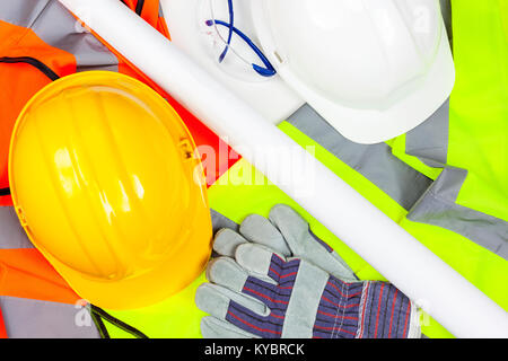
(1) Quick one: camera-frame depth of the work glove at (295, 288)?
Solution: 85.7 centimetres
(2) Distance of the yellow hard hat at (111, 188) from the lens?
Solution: 77.8 centimetres
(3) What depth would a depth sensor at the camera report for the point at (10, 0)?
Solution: 89.0 centimetres
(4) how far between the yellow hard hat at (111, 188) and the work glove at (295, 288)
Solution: 25.3 centimetres
